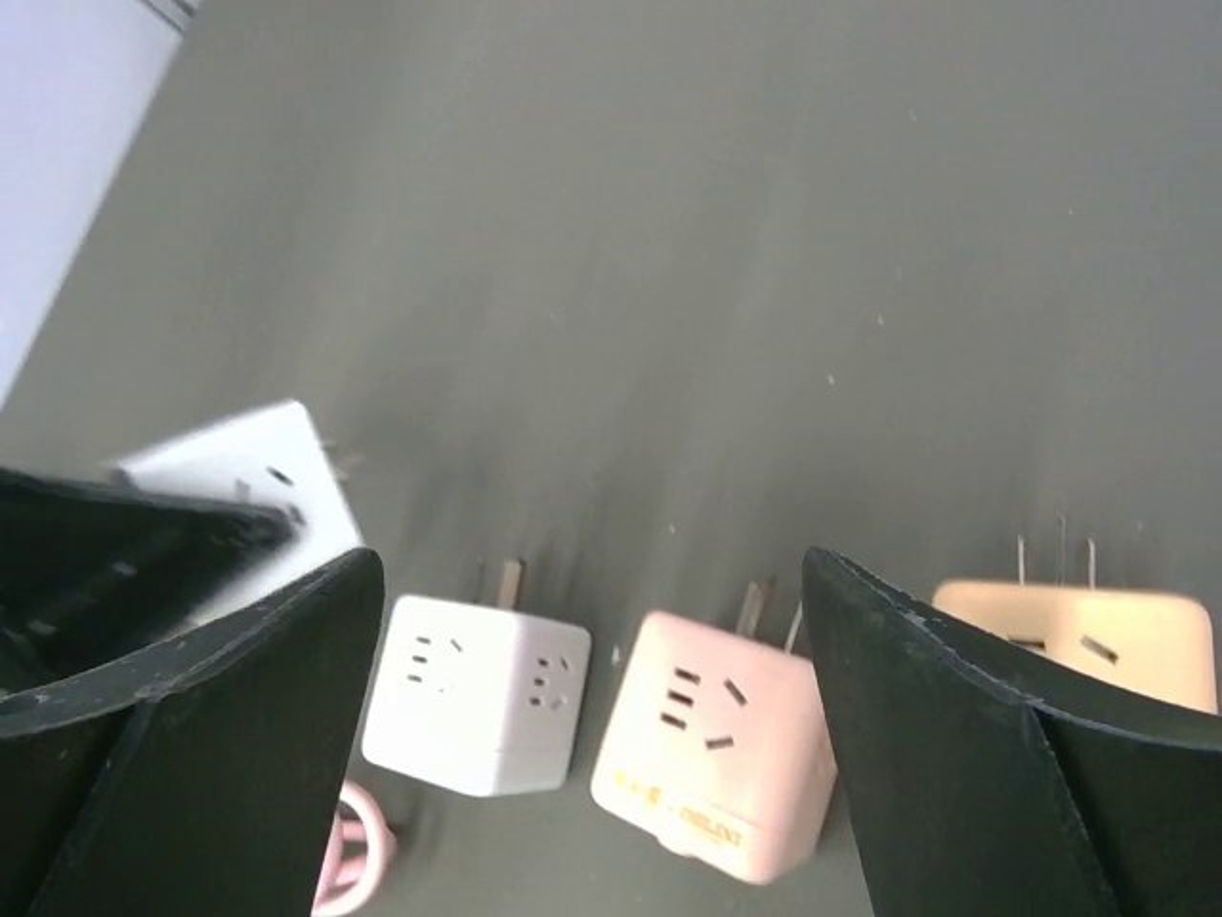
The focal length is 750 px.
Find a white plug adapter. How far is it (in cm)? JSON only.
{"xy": [478, 692], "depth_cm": 23.8}
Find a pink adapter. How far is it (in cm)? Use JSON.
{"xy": [716, 755], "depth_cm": 19.5}
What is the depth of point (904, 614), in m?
0.108
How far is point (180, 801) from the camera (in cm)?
7.7
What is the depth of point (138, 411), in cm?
48.9
